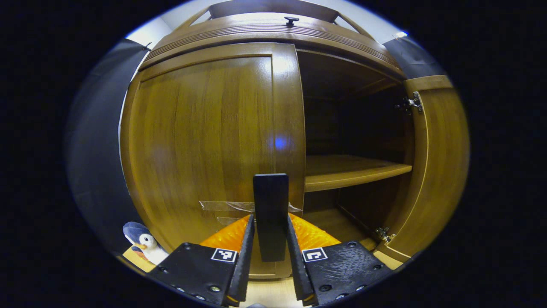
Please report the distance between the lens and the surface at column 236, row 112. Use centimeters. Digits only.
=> 13.2
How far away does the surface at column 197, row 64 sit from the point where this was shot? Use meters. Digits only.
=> 0.116
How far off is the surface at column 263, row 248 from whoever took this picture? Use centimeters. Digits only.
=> 12.3
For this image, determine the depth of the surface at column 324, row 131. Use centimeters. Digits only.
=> 47.8
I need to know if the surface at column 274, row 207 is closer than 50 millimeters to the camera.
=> no
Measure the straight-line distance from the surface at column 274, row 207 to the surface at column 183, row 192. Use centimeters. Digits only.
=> 11.3
